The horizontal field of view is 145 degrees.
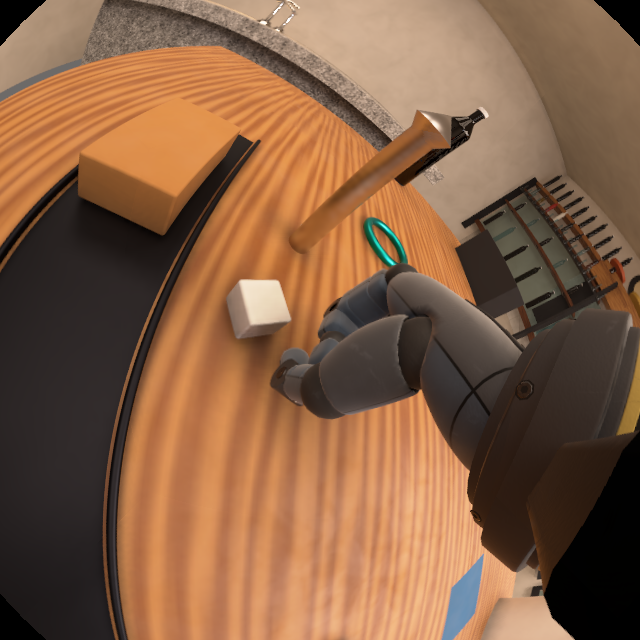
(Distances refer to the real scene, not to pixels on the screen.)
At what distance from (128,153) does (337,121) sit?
2.185 feet

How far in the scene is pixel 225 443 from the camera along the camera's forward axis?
0.11 m

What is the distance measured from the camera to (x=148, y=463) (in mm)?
81

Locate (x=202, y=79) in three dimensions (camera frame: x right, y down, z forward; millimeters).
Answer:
(-178, -365, 231)

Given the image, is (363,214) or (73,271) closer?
(73,271)

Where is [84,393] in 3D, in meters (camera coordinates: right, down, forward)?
(-0.102, 0.032, 0.073)

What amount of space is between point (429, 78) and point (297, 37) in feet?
5.76

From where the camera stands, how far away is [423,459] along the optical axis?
205mm

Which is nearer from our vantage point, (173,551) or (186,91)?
(173,551)

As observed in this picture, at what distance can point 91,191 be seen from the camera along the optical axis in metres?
0.09

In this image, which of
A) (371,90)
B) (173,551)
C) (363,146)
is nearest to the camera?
(173,551)

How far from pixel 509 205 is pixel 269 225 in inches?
193.06

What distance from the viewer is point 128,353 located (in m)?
0.10

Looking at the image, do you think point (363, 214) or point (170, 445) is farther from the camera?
point (363, 214)

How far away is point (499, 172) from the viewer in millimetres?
2972

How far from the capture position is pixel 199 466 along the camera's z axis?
96 millimetres

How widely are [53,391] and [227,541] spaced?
0.348ft

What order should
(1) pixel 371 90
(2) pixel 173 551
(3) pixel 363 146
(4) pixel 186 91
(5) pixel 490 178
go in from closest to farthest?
(2) pixel 173 551 < (4) pixel 186 91 < (3) pixel 363 146 < (1) pixel 371 90 < (5) pixel 490 178

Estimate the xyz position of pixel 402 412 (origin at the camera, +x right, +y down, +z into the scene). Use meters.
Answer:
(0.074, 0.083, 0.211)

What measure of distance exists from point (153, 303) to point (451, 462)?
32.4 centimetres

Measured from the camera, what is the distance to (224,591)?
2.61 inches

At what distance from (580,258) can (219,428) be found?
4592mm

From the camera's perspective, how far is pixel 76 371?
0.242 feet
